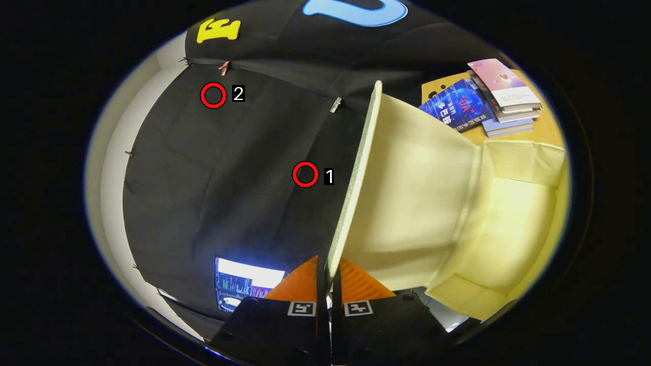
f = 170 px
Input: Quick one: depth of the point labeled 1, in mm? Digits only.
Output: 810
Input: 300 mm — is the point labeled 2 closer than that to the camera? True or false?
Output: false
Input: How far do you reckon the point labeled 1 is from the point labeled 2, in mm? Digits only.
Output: 743
